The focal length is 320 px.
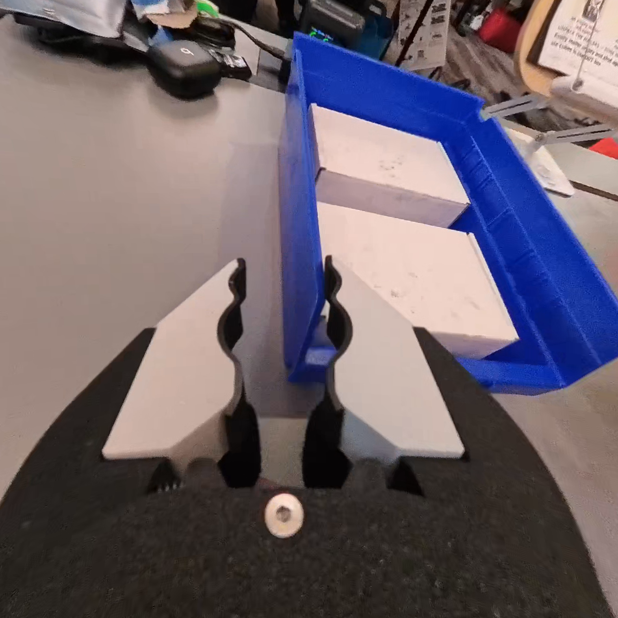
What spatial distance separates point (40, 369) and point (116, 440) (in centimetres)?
16.1

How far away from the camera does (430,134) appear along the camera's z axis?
14.23 inches

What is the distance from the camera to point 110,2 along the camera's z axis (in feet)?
1.061

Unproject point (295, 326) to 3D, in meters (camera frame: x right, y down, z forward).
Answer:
(-0.009, 0.010, 0.192)

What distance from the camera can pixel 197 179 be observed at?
287mm

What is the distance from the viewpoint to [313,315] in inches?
6.03

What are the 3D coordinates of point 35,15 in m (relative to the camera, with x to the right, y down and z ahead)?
(-0.259, -0.277, 0.270)

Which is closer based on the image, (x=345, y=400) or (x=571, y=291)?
(x=345, y=400)

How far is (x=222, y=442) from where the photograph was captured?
7.1cm

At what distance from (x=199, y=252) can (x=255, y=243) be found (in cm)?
5.0

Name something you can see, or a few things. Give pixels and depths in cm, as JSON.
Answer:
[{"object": "shallow blue plastic bin", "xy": [524, 256], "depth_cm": 27.4}, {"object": "black rounded case", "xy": [185, 68], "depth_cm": 31.2}, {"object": "smooth grey desk", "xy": [75, 223], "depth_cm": 22.4}]

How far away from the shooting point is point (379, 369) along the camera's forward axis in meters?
0.083

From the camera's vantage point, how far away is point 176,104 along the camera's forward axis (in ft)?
1.080

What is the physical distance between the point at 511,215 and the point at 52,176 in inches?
15.24

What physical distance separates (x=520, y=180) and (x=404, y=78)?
149mm

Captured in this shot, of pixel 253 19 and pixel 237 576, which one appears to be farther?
pixel 253 19

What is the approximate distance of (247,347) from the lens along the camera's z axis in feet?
0.741

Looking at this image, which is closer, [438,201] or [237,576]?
[237,576]
